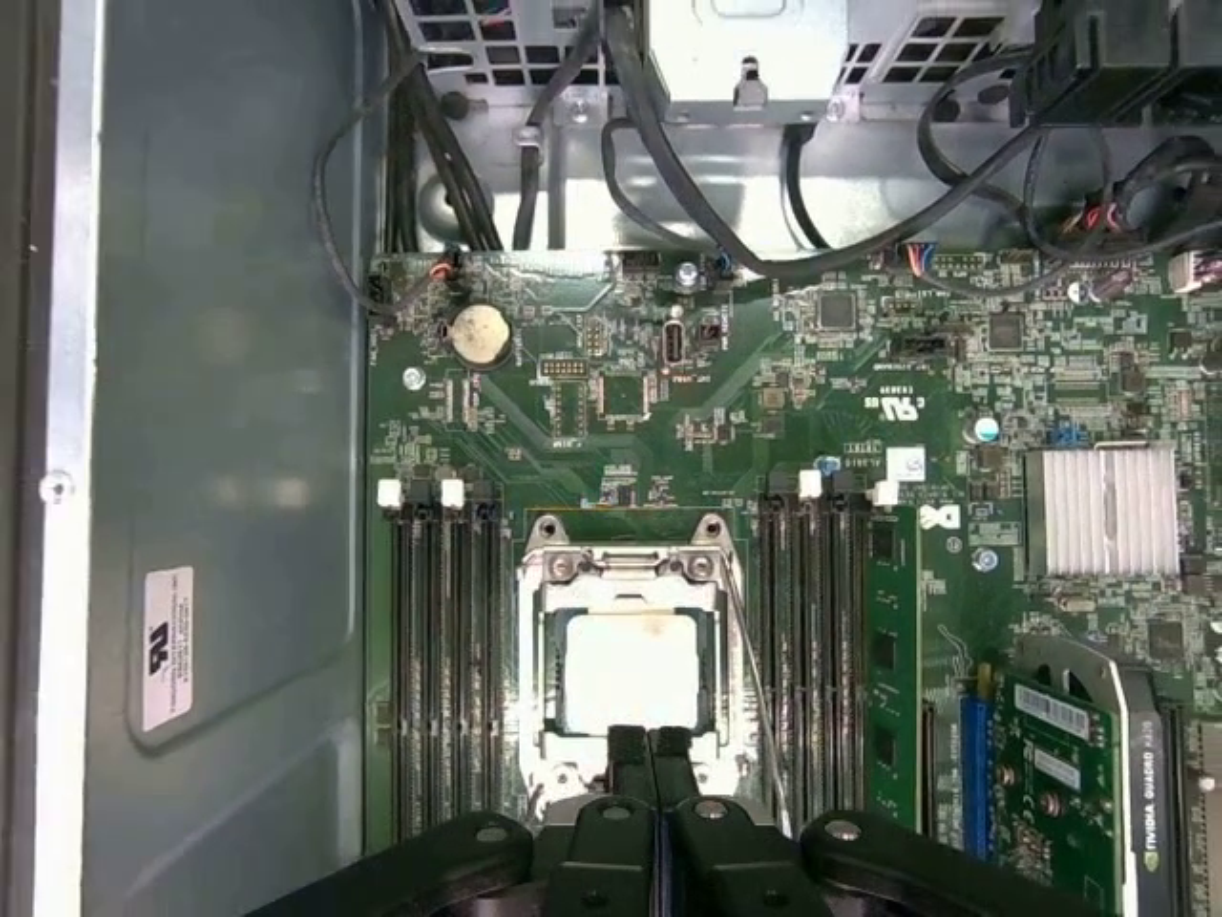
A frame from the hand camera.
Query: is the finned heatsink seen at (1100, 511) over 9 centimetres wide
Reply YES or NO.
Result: NO
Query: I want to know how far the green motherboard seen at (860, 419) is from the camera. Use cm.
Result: 25.9 centimetres
